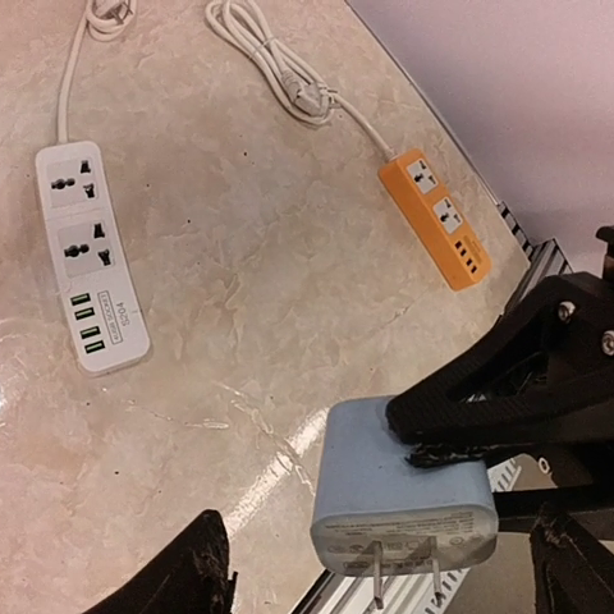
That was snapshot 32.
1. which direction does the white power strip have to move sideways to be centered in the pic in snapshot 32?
Right
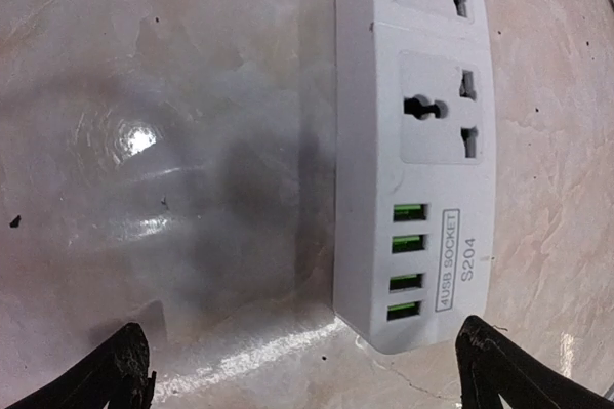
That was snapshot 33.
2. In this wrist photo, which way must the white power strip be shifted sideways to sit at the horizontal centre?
Left
